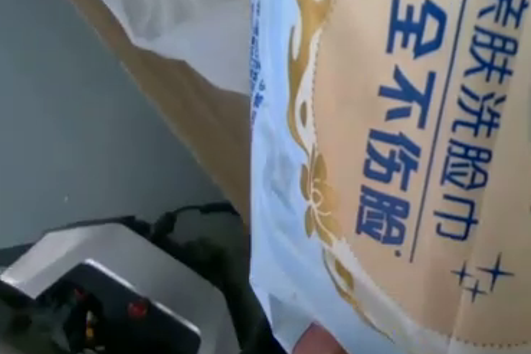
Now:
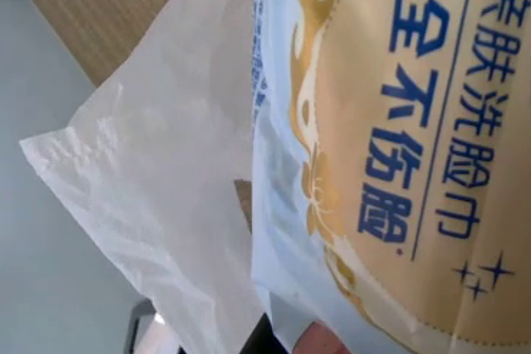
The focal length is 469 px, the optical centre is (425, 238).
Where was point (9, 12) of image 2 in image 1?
out of view
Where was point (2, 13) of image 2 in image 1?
out of view
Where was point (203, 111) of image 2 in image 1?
out of view
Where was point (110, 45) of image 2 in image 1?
out of view
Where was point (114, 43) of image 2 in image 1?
out of view
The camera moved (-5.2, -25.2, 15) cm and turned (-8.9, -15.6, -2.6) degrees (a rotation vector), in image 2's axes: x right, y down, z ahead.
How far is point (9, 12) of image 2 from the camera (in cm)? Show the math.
In image 1: out of view, so can't triangulate
Depth by eye ≈ 103.3 cm
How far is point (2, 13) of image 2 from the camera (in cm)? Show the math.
In image 1: out of view, so can't triangulate
Depth by eye ≈ 103.8 cm
